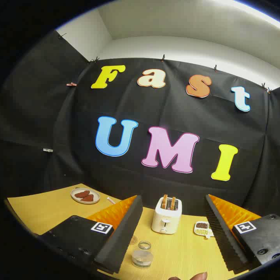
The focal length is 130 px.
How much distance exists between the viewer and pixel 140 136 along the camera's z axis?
2.784ft

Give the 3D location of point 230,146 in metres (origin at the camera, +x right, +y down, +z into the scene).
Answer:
(0.591, 0.048, 0.689)

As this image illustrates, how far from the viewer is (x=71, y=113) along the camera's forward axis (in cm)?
108.0

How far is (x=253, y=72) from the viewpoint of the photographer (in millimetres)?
722

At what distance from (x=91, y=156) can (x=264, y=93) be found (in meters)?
1.62

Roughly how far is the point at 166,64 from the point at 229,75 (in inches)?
22.33

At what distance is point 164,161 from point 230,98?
735 mm

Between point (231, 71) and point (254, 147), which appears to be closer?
point (254, 147)

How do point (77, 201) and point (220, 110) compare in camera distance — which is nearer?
point (77, 201)

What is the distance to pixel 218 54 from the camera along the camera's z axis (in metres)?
0.84

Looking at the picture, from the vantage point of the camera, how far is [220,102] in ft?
2.47

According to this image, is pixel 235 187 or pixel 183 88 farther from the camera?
pixel 183 88

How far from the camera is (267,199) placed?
0.44 metres

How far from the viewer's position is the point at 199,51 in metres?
0.90

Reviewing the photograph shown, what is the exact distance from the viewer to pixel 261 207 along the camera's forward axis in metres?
0.46

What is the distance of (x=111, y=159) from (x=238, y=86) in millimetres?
1202

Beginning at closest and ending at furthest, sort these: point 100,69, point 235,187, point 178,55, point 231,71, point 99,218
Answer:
point 99,218 < point 235,187 < point 231,71 < point 178,55 < point 100,69

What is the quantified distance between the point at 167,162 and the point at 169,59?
1038mm

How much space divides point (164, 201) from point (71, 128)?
39.82 inches

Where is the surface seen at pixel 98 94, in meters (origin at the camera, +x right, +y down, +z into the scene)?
(-0.388, -0.449, 1.021)

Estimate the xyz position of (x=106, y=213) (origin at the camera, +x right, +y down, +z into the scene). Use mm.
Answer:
(-38, 79, 101)

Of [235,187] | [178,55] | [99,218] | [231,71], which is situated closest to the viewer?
[99,218]
